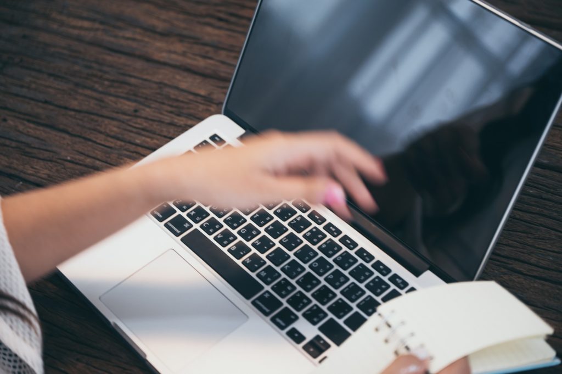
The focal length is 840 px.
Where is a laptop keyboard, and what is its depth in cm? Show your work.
Pixel: (287, 264)
Endpoints: (163, 204), (372, 311)
Size in pixels = sqrt((372 - 163)**2 + (311 - 204)**2) = 235 px
True size ~ 20.6 cm
Distance = focal length * true size / size in pixels = 840 * 20.6 / 235 = 73.6 cm
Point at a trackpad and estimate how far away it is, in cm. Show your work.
Pixel: (173, 310)
Endpoints: (117, 285), (228, 333)
Size in pixels = sqrt((228 - 117)**2 + (333 - 285)**2) = 121 px
True size ~ 10.2 cm
Distance = focal length * true size / size in pixels = 840 * 10.2 / 121 = 70.8 cm
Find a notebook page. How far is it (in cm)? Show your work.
Pixel: (463, 319)
Endpoints: (377, 310), (551, 327)
Size in pixels = sqrt((551 - 377)**2 + (327 - 310)**2) = 175 px
True size ~ 13.4 cm
Distance = focal length * true size / size in pixels = 840 * 13.4 / 175 = 64.3 cm
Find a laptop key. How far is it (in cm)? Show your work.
Pixel: (222, 263)
Endpoints: (187, 233), (257, 294)
Size in pixels = sqrt((257 - 187)**2 + (294 - 233)**2) = 93 px
True size ~ 8.1 cm
Distance = focal length * true size / size in pixels = 840 * 8.1 / 93 = 73.2 cm
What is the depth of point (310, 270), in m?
0.730
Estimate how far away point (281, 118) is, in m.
0.794
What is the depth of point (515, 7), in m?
0.958
